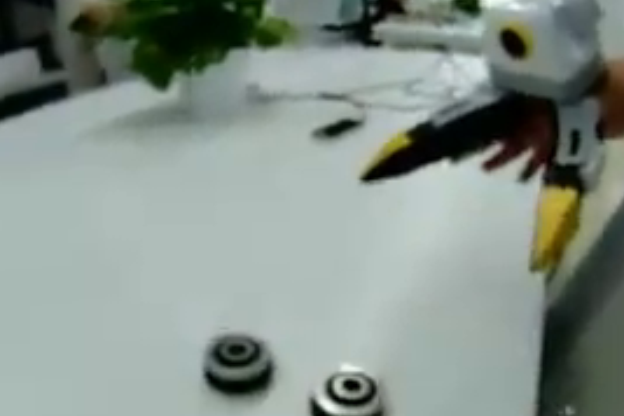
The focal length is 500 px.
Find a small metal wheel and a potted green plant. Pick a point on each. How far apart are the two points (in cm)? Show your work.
Small metal wheel: at (237, 363), depth ≈ 29.7 cm
Potted green plant: at (190, 24), depth ≈ 84.4 cm
Difference in the image plane ≈ 46.6 cm
Depth difference = 84.4 - 29.7 = 54.7 cm
Distance = √(difference in the image plane² + depth difference²) = √(46.6² + 54.7²) = 71.9 cm
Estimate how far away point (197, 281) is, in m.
0.420
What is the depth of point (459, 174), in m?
0.605
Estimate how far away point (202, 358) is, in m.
0.330
